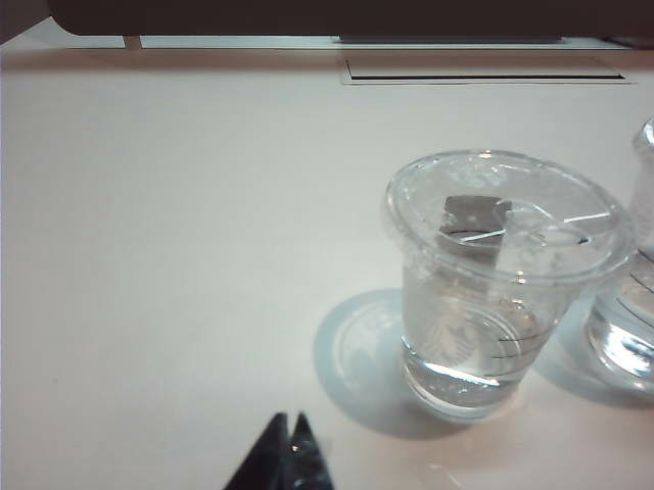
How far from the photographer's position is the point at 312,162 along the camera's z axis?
437 millimetres

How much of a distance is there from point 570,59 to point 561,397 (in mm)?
626

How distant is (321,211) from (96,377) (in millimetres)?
196

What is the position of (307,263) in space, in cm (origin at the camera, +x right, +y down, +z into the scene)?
(-2.0, 1.2, 32.2)

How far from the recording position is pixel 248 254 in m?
0.33

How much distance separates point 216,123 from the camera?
1.646ft

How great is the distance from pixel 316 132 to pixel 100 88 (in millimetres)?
289

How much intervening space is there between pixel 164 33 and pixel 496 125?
1.630ft

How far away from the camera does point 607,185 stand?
1.355 ft

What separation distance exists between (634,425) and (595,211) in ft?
0.39

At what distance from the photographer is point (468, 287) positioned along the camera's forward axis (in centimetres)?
16.9

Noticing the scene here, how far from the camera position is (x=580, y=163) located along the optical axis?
44.4cm

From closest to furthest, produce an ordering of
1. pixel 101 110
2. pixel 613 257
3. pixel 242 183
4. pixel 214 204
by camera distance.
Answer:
pixel 613 257 → pixel 214 204 → pixel 242 183 → pixel 101 110

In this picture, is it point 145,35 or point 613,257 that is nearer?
point 613,257

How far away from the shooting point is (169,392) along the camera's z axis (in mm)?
239

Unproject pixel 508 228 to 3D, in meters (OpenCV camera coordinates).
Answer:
(0.071, -0.007, 0.191)

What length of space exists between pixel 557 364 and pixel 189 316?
21.3 cm

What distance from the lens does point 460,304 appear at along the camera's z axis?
17.9 cm

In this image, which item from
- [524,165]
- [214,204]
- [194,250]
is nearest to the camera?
[524,165]

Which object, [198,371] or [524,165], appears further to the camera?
[198,371]

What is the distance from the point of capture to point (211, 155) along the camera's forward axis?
44.2 centimetres

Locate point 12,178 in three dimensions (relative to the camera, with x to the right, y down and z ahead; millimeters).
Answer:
(-279, -59, 402)
